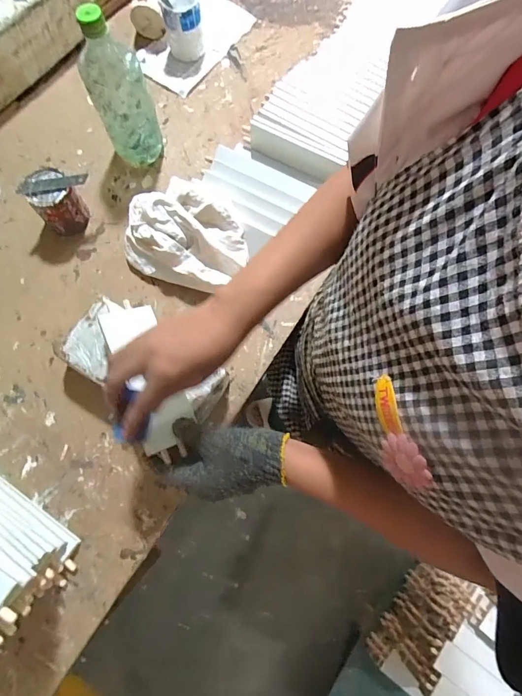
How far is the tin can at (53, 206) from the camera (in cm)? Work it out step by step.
Edge pixels: (20, 183), (84, 183)
Physical span ≈ 9.6 cm
Apparent span = 84 - 20 = 64 px
Focal length ≈ 370 px
Depth = focal length · physical span / apparent span = 370 · 9.6 / 64 = 55.5 cm
